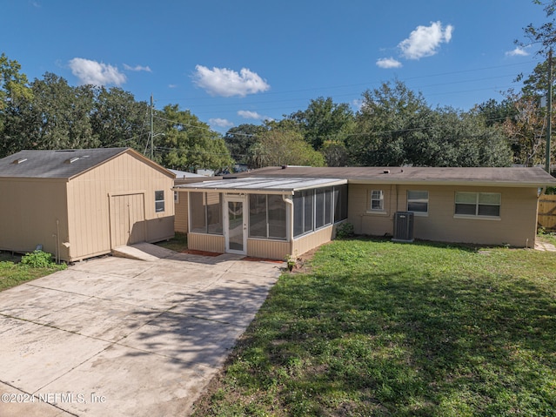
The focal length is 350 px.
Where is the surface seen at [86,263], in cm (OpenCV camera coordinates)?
(-559, 160, 1024)

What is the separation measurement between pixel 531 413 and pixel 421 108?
2872cm

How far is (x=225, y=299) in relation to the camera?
23.5 ft

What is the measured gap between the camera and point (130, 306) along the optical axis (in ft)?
22.5

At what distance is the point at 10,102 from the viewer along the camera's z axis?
25806 mm

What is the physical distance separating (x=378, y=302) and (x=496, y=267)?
4.48 m

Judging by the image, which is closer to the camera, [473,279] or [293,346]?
[293,346]

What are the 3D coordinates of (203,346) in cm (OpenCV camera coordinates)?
(-111, 205, 520)

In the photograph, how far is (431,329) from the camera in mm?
5353

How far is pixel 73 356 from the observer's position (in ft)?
16.3

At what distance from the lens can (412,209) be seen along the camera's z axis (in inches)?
529

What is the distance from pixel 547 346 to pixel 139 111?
3772 centimetres

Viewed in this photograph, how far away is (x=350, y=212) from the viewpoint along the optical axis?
47.6 feet

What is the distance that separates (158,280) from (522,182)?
1118 centimetres

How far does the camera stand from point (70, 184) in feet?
32.3

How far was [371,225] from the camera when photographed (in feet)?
46.4

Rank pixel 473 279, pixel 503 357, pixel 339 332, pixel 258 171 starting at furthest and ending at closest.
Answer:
1. pixel 258 171
2. pixel 473 279
3. pixel 339 332
4. pixel 503 357

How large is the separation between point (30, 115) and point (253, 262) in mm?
25327

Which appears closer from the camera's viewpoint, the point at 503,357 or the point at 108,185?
the point at 503,357

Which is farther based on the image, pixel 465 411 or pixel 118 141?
pixel 118 141

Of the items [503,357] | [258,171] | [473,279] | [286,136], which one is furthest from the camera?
[286,136]

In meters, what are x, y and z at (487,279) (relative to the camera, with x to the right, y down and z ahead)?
(4.74, 1.59, 7.92)

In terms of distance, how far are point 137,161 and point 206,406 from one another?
10.1 meters
